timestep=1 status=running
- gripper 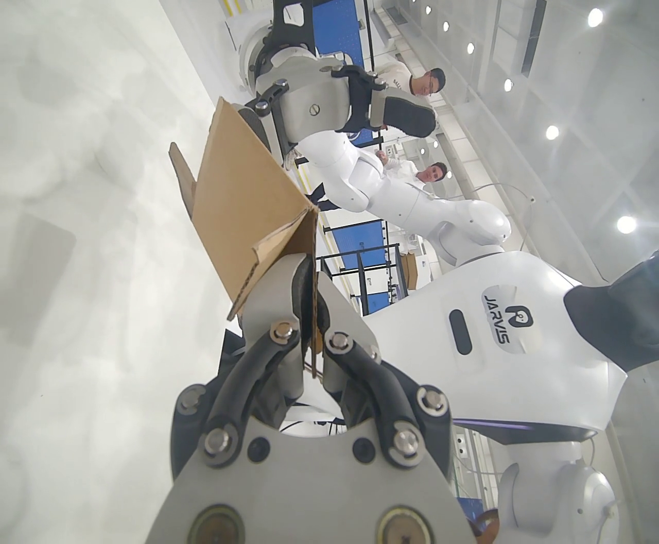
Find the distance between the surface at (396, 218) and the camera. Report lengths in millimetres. 524
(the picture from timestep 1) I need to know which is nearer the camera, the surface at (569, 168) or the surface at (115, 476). surface at (115, 476)
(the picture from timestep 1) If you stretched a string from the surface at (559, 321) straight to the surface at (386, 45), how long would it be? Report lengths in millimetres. 7408
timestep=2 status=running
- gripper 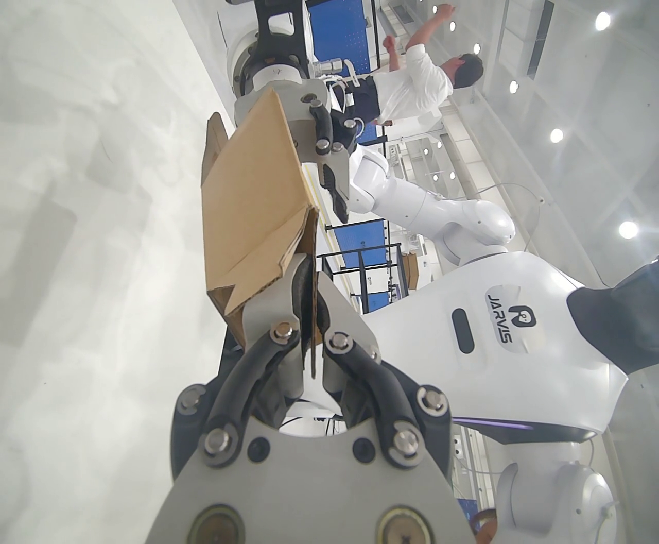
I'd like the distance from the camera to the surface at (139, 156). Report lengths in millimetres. 309
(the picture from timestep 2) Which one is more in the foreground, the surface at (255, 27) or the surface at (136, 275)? surface at (255, 27)
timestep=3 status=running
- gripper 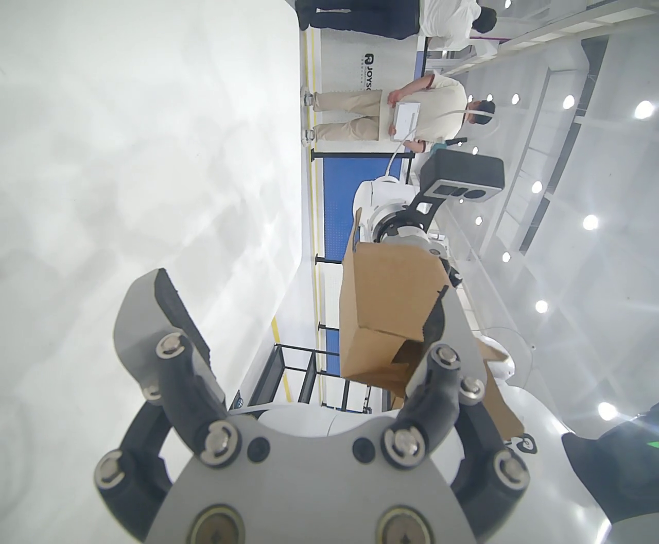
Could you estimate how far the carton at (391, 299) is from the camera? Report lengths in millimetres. 182
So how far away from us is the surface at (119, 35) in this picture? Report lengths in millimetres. 155
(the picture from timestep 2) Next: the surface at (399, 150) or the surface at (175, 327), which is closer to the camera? surface at (175, 327)
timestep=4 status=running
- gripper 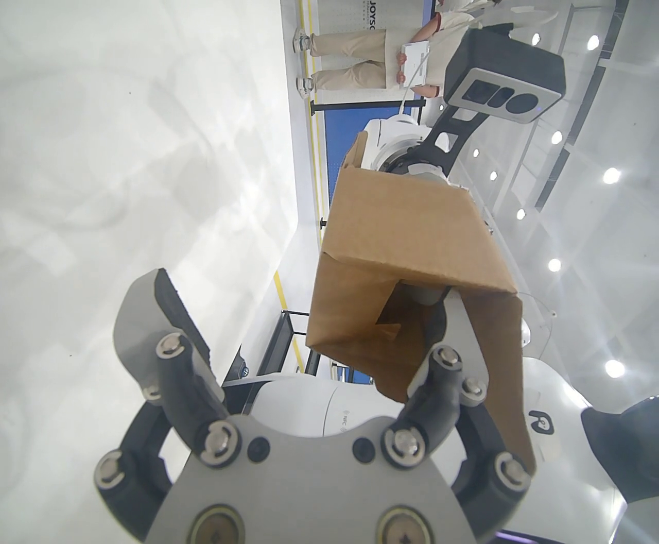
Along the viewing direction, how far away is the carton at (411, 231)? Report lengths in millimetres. 113
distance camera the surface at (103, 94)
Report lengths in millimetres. 170
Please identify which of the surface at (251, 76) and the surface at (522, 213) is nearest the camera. surface at (251, 76)
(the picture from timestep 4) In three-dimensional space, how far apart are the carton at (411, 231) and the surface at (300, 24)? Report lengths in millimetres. 2947
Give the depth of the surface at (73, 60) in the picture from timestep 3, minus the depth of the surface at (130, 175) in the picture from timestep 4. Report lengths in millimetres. -74
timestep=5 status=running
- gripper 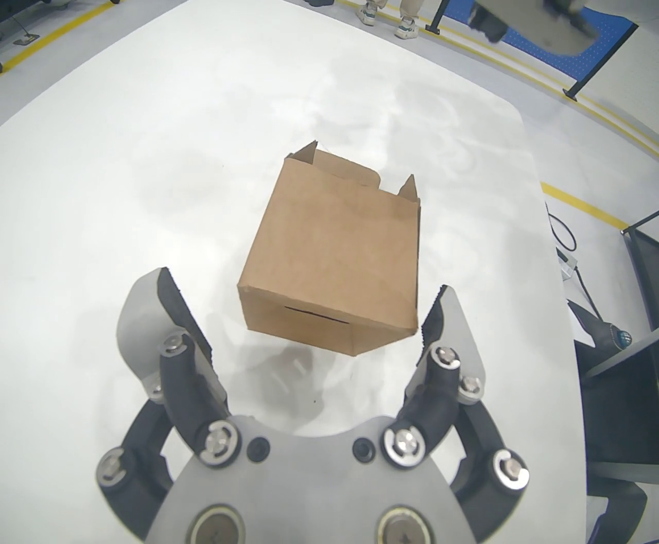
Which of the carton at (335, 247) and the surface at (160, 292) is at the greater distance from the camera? carton at (335, 247)
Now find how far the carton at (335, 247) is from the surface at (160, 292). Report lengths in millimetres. 76
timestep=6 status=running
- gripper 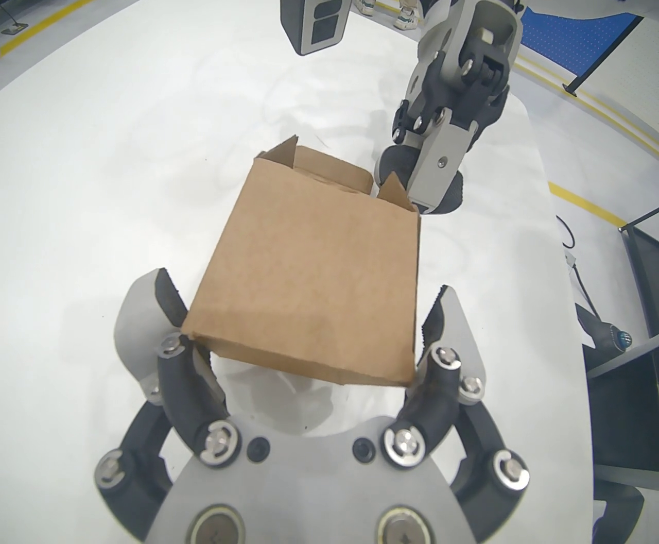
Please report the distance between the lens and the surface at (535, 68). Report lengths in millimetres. 2085
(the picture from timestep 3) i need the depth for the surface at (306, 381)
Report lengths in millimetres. 2073
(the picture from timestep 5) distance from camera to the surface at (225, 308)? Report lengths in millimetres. 174
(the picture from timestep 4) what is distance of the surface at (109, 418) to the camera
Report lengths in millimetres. 206
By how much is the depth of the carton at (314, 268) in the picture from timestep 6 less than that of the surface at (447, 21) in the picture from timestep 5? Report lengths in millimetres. 1909
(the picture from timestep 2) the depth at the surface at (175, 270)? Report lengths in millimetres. 355
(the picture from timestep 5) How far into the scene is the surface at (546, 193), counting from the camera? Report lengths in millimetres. 1322
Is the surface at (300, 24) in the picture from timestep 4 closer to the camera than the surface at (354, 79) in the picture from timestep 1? No.
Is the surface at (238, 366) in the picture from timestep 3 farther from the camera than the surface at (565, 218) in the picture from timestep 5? No.
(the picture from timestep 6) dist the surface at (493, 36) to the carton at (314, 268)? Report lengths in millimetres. 166
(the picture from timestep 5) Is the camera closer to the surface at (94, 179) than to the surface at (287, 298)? No.
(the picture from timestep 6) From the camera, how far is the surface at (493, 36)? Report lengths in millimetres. 123
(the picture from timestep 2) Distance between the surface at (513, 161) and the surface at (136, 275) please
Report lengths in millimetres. 5577
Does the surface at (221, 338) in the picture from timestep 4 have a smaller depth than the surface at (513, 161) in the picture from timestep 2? Yes.
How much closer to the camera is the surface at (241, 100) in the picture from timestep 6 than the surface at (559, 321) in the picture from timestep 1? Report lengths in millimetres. 79
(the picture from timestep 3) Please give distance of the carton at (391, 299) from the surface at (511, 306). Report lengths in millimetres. 5330
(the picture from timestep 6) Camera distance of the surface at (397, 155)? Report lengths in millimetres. 164
